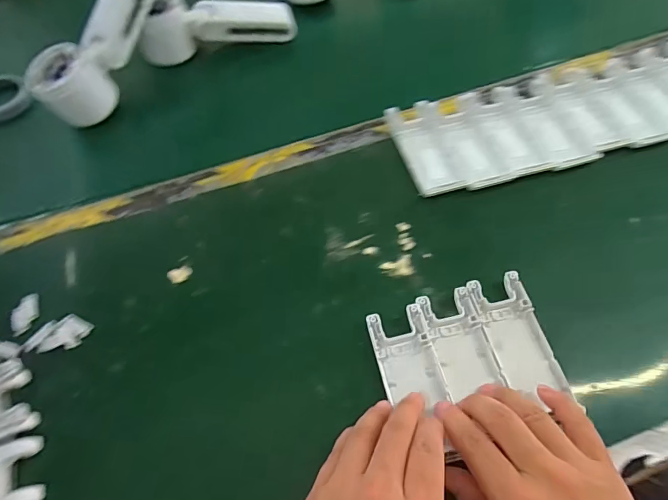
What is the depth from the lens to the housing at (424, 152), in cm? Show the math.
Edge pixels: (390, 108), (445, 192)
Physical size parallel to the image plane ≈ 8.9 cm
Size in pixels = √((445 − 390)² + (192 − 108)²) = 100 px
Focal length ≈ 440 px
Distance from the camera = focal length × physical size ÷ size in pixels = 440 × 8.9 ÷ 100 = 39.2 cm
